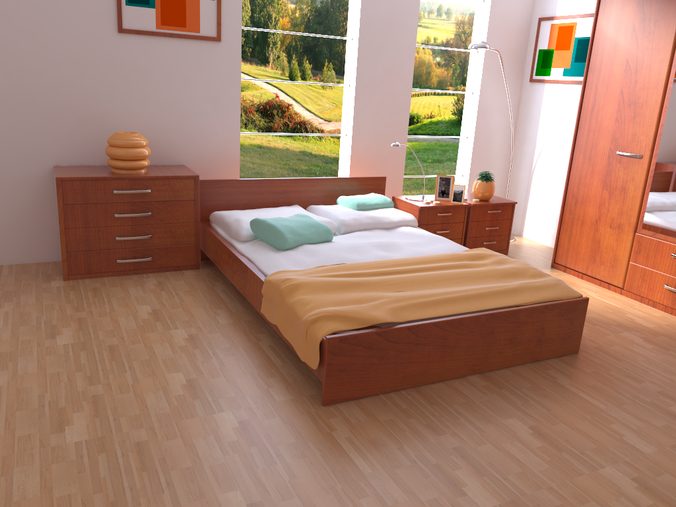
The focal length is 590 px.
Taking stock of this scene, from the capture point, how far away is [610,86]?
3827 mm

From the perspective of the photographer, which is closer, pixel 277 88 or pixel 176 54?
pixel 176 54

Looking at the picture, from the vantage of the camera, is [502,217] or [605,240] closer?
[605,240]

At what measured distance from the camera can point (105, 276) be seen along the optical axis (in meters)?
3.58

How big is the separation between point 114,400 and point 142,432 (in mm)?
265

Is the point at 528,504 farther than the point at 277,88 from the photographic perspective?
No

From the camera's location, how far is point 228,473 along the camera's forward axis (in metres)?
1.90

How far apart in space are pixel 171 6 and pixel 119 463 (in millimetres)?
2886

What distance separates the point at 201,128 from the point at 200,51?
49 centimetres

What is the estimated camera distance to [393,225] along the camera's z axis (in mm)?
3914

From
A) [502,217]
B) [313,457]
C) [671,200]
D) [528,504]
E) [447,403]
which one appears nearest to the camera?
[528,504]

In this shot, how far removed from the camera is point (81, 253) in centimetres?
348

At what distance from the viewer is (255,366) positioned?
261 cm

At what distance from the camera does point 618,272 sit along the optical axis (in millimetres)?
3878

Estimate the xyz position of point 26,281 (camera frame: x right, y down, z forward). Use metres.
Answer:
(-1.83, 0.16, 3.43)

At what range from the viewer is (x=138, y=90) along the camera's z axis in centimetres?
375

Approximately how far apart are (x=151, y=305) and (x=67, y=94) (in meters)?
1.46

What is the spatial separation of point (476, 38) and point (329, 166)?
7.68ft

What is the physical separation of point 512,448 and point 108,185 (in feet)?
8.62

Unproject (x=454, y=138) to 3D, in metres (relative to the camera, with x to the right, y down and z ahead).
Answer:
(1.37, -1.35, 6.91)

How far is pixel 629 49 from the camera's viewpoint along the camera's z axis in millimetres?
3686

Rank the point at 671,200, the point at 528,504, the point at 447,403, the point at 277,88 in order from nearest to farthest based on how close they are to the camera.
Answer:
the point at 528,504, the point at 447,403, the point at 671,200, the point at 277,88

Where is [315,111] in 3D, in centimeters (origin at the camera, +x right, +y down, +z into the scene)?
(-25, -158, 650)
